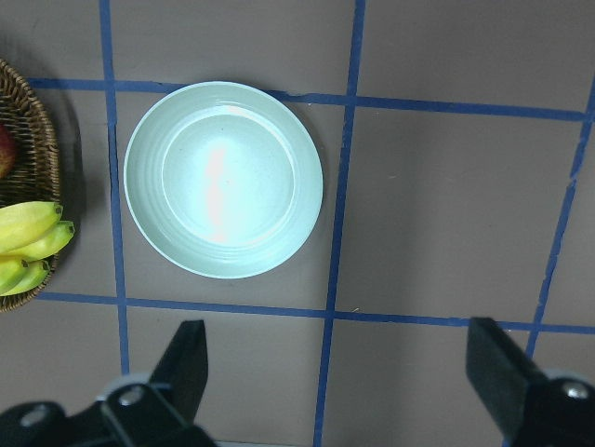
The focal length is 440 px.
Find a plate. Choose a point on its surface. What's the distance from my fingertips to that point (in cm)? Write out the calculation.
Where the fingertips would meet: pixel (336, 327), depth ≈ 15.9 cm
Plate: pixel (224, 172), depth ≈ 44.1 cm
Ahead = object depth - fingertip depth = 44.1 - 15.9 = 28.2 cm
Right of the fingertips ≈ -9.3 cm
Down from the fingertips ≈ -8.9 cm
Total distance = √(ahead² + right² + down²) = √(28.2² + (-9.3)² + (-8.9)²) = 31.0 cm
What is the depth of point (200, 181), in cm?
44.3
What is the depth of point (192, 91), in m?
0.402
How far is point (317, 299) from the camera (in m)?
0.490
